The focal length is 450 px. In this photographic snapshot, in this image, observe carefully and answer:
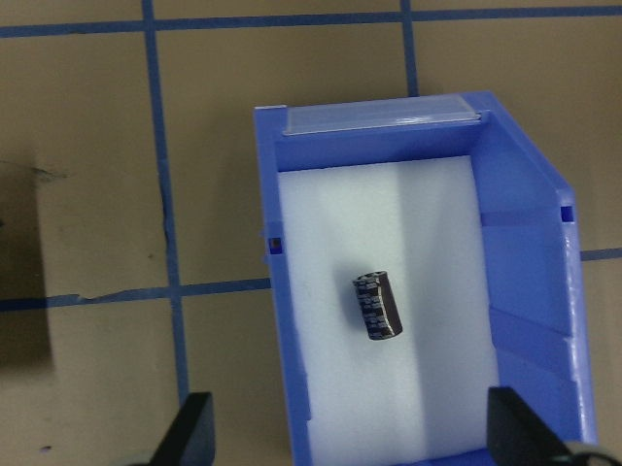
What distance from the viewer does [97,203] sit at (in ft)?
1.305

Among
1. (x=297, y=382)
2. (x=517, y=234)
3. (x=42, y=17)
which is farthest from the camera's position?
(x=42, y=17)

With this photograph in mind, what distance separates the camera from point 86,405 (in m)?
0.398

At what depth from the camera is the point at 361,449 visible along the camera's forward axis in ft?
1.311

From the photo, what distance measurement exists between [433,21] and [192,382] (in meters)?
0.403

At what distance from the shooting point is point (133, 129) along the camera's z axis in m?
0.400

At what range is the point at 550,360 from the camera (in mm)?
337

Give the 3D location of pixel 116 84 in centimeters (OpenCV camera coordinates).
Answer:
(-17.8, -12.9, 39.8)

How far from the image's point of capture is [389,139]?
37.1 cm

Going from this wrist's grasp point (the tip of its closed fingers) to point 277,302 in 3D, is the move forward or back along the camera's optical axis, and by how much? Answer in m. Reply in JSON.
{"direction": "forward", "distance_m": 0.127}

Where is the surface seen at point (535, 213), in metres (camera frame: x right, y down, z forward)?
(0.163, -0.013, 0.334)

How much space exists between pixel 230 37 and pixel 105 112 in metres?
0.130

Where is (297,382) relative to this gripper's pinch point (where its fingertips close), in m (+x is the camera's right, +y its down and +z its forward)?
(-0.023, 0.038, 0.130)

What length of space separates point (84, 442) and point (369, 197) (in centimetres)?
33.6

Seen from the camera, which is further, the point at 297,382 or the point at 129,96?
the point at 129,96

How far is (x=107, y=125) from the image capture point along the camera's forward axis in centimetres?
39.8

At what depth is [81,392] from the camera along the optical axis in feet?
1.303

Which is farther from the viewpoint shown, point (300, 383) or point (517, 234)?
point (517, 234)

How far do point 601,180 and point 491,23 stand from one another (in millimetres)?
186

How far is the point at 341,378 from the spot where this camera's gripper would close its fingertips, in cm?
24.9

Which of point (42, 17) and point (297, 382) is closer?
point (297, 382)

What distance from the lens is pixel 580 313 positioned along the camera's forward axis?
31.1 centimetres

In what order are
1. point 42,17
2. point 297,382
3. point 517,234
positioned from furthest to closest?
point 42,17 > point 517,234 > point 297,382

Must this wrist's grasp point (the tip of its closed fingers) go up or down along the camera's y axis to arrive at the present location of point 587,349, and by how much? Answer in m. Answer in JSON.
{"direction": "down", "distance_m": 0.024}

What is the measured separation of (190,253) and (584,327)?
317 millimetres

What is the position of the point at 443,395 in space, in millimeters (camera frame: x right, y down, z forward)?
(116, 151, 409)

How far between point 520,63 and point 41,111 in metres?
0.443
